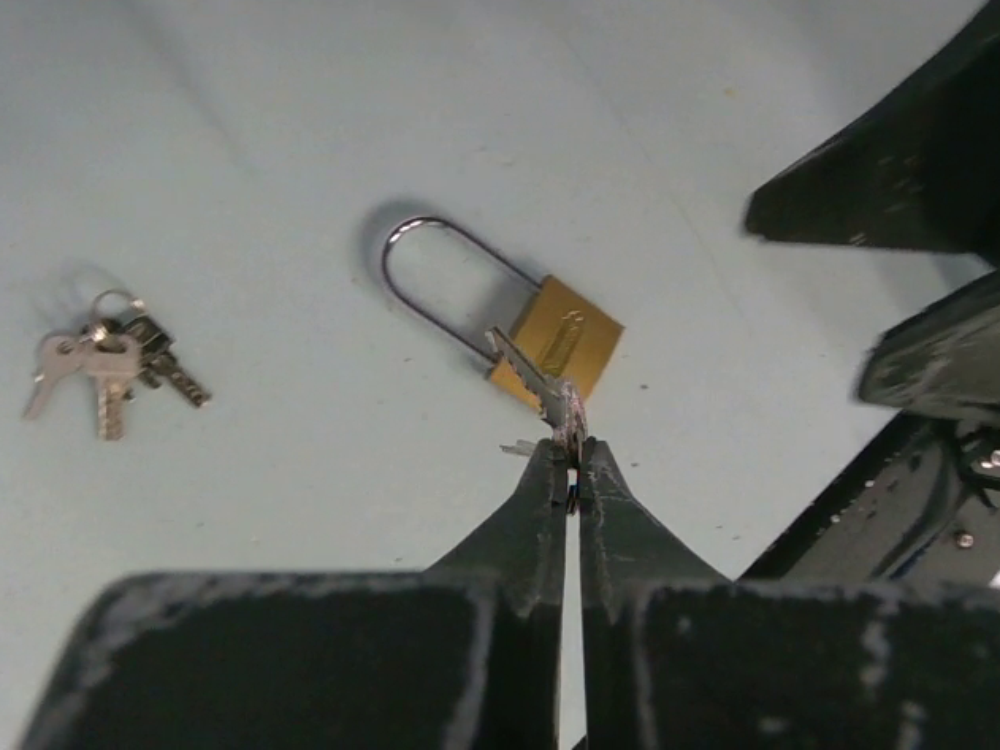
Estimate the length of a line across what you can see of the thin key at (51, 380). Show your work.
Real span ~ 2.9 cm
Edges: (41, 411), (68, 335)
Span in the image = sqrt((68 - 41)**2 + (411 - 335)**2) = 81 px
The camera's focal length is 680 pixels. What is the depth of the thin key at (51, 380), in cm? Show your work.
Depth = focal length * real span / span in the image = 680 * 2.9 / 81 = 24.3 cm
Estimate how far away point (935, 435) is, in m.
0.420
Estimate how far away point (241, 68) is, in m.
0.274
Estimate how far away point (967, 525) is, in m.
0.426
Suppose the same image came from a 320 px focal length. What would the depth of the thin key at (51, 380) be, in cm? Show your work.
Depth = focal length * real span / span in the image = 320 * 2.9 / 81 = 11.5 cm
